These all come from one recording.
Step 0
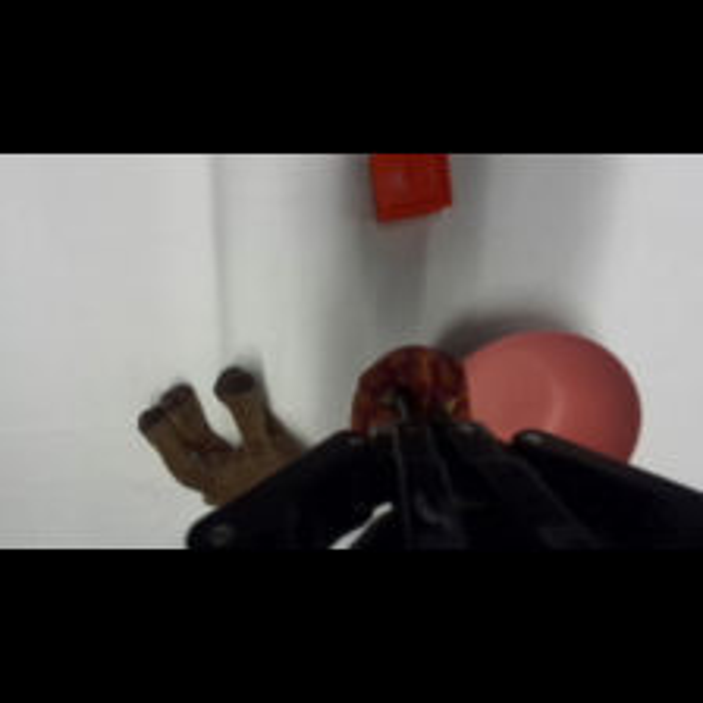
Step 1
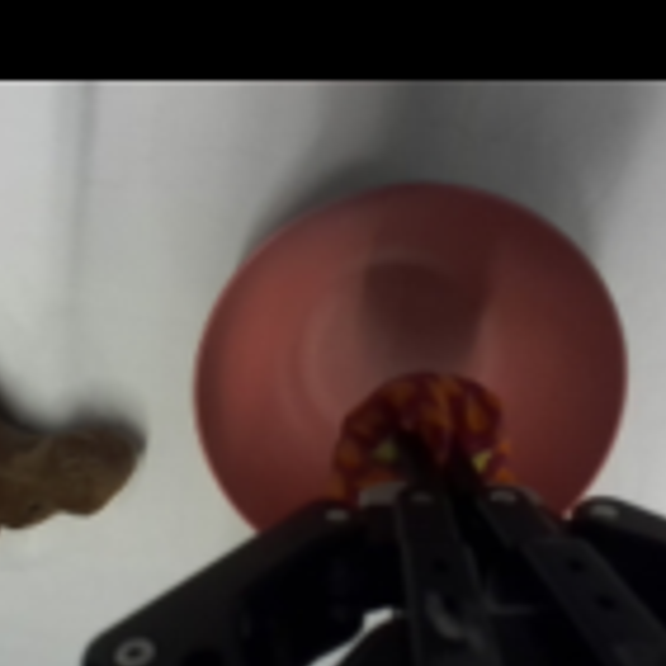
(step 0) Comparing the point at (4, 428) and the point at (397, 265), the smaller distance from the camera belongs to the point at (397, 265).
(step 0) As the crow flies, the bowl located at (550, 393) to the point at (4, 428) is 22 in.
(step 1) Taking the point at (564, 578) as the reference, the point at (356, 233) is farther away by 7 in.
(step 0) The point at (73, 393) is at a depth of 15 in.
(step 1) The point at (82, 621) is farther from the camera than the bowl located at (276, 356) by 2 in.
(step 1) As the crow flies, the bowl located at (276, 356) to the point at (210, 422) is 2 in.
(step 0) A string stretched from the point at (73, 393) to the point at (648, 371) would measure 22 in.
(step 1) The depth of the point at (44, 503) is 10 in.
